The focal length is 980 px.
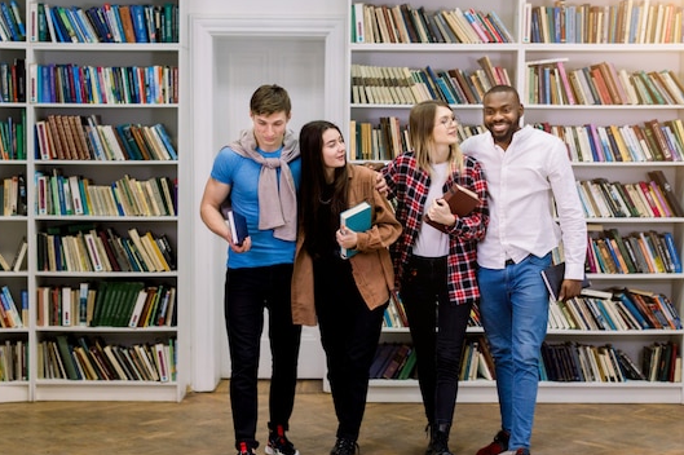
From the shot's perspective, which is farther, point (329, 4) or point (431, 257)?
point (329, 4)

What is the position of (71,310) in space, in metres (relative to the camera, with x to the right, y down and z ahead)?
(-1.57, 0.49, 5.72)

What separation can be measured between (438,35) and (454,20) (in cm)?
13

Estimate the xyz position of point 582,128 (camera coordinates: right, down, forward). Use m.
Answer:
(1.40, -0.58, 5.66)

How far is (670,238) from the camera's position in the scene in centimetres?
569

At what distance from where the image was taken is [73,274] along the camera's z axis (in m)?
5.67

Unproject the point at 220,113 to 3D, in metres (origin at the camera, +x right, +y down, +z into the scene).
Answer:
(-0.76, -0.71, 6.12)

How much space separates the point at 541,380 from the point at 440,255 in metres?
1.89

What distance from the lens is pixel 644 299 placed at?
572 cm

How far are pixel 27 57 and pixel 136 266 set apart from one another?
1337 mm

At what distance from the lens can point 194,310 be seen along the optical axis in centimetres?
597

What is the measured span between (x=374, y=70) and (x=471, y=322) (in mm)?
1573

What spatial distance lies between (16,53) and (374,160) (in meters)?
2.22

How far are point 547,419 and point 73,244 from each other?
2.86 metres

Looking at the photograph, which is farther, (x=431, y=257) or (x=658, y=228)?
(x=658, y=228)

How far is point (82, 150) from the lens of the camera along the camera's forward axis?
5645 millimetres

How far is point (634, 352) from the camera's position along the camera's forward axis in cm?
594

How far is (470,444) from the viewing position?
186 inches

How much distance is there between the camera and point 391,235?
400cm

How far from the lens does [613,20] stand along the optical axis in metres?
5.62

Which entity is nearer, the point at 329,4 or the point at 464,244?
the point at 464,244
